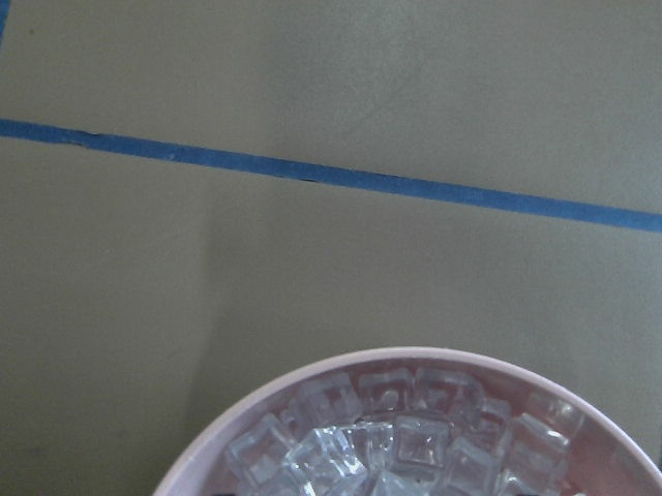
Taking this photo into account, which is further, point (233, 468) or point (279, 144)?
point (279, 144)

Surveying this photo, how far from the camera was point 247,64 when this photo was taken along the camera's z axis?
271 millimetres

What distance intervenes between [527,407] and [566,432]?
1.7 centimetres

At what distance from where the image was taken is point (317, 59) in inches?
10.66

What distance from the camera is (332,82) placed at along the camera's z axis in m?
0.270

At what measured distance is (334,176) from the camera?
26.6 cm

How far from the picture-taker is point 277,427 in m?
0.211

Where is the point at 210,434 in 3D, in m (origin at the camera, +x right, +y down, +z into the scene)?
(-0.041, 0.063, 0.159)

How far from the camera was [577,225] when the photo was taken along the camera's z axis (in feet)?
0.863

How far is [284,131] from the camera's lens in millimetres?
268

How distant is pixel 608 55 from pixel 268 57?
19.3 centimetres

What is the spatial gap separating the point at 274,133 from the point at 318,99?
3.1cm

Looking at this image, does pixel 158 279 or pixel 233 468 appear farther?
pixel 158 279

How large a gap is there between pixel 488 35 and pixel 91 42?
0.741 ft

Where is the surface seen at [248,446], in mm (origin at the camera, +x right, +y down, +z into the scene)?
(-36, 86, 204)

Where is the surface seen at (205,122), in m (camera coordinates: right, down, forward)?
(-0.071, -0.070, 0.269)

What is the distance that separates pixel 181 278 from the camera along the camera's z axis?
262 mm

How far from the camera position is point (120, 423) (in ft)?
0.841

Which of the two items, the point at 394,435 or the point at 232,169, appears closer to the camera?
the point at 394,435

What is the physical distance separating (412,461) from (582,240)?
0.500 ft

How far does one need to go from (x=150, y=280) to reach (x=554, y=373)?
0.738ft
